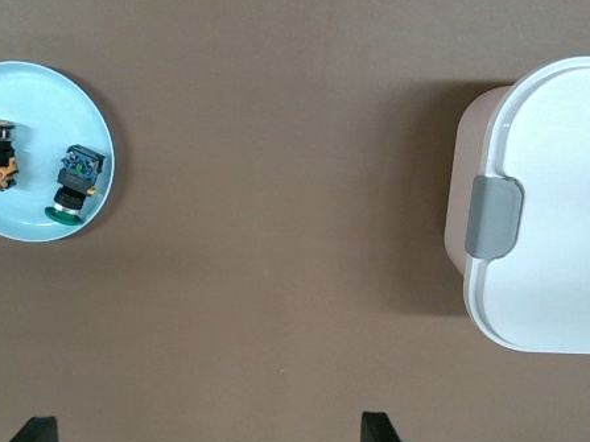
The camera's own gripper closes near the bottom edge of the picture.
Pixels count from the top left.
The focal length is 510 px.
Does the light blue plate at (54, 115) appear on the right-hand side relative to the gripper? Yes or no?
no
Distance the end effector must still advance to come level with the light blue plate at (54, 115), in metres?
~0.374 metres
